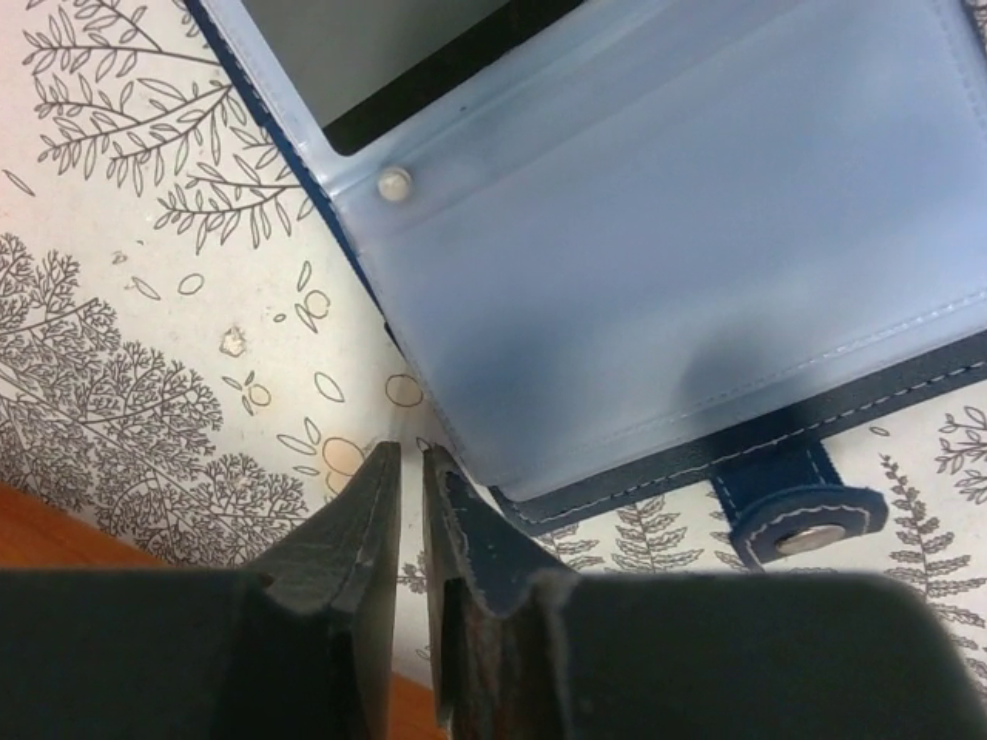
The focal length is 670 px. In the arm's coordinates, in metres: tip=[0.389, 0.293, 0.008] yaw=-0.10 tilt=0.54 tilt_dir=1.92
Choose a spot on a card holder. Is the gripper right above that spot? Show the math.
Card holder: pixel (714, 224)
Spot straight below the gripper: (416, 451)
Offset right in the picture ≈ 0.055 m
Offset up in the picture ≈ 0.055 m
Picture right, in the arm's axes = (cos(yaw), sin(yaw)) = (cos(-0.10), sin(-0.10)) = (0.995, -0.100)
Picture up, in the arm's axes = (-sin(yaw), cos(yaw)) = (0.100, 0.995)
Move = offset right × picture right + offset up × picture up = 0.055 × (0.995, -0.100) + 0.055 × (0.100, 0.995) = (0.060, 0.049) m
Goal = tip + move = (0.389, 0.293) + (0.060, 0.049) = (0.449, 0.342) m
Distance to move = √(0.060² + 0.049²) = 0.077 m
Lined up (within 0.02 m)? 0.077 ≥ 0.02, so no
